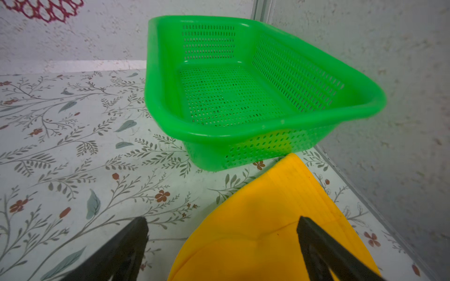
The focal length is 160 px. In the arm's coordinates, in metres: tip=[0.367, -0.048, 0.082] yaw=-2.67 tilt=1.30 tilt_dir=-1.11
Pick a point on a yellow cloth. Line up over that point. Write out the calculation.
Yellow cloth: at (242, 245)
Going straight down, the gripper lands at: (220, 250)
Offset right in the image ~ 0.019 m
Offset up in the image ~ 0.005 m
Image right, in the arm's axes = (cos(yaw), sin(yaw)) = (cos(-2.67), sin(-2.67)) = (-0.891, -0.454)
Image up, in the arm's axes = (-sin(yaw), cos(yaw)) = (0.454, -0.891)
Move = offset right * image right + offset up * image up = 0.019 * (-0.891, -0.454) + 0.005 * (0.454, -0.891) = (-0.015, -0.013) m
Target = tip + move = (0.367, -0.048) + (-0.015, -0.013) = (0.352, -0.061) m
Length of the move = sqrt((-0.015)**2 + (-0.013)**2) = 0.01985 m
Lined up before moving (within 0.02 m)? 0.01985 < 0.02, so yes
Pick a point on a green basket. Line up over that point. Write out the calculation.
Green basket: at (247, 93)
Going straight down, the gripper lands at: (220, 250)
Offset right in the image ~ 0.053 m
Offset up in the image ~ 0.275 m
Image right, in the arm's axes = (cos(yaw), sin(yaw)) = (cos(-2.67), sin(-2.67)) = (-0.891, -0.454)
Image up, in the arm's axes = (-sin(yaw), cos(yaw)) = (0.454, -0.891)
Move = offset right * image right + offset up * image up = 0.053 * (-0.891, -0.454) + 0.275 * (0.454, -0.891) = (0.078, -0.269) m
Target = tip + move = (0.367, -0.048) + (0.078, -0.269) = (0.445, -0.317) m
Length of the move = sqrt(0.078**2 + (-0.269)**2) = 0.280 m
Lined up before moving (within 0.02 m)? 0.280 >= 0.02, so no
